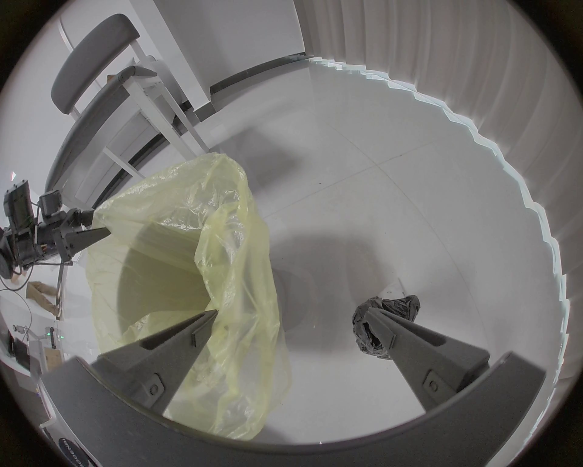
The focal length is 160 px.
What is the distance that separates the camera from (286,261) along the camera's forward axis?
1.201 ft

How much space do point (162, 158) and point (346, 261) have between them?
1.237m

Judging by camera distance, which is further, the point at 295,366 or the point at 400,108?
the point at 400,108

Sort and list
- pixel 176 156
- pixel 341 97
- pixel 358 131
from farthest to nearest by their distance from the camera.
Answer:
1. pixel 176 156
2. pixel 341 97
3. pixel 358 131

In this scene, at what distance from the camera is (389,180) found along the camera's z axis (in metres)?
0.391

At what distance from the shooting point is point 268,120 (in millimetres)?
651

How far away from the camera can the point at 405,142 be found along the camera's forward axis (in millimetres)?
436

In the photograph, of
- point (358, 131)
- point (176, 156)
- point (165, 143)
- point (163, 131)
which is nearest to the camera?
point (163, 131)

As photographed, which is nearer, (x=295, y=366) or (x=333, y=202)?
(x=295, y=366)

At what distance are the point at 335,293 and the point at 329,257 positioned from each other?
0.268ft

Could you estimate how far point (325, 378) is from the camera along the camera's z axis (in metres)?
0.246

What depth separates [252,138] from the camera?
607 mm

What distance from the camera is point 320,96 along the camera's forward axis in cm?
67.4

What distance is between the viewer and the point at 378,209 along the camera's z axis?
0.366 m

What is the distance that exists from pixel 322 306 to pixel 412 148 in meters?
0.580

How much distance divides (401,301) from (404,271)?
0.177 meters

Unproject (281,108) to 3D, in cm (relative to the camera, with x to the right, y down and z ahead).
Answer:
(-4.9, -64.8, 68.3)

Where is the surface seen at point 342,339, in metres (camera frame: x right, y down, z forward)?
(0.104, 0.212, 0.274)

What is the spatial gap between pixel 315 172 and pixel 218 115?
0.927m

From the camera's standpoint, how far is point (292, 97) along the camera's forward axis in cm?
72.4

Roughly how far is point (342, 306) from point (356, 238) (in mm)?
156

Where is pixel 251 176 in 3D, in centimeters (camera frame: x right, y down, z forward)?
(-13.7, -19.5, 51.1)

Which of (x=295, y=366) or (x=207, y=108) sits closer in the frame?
(x=295, y=366)
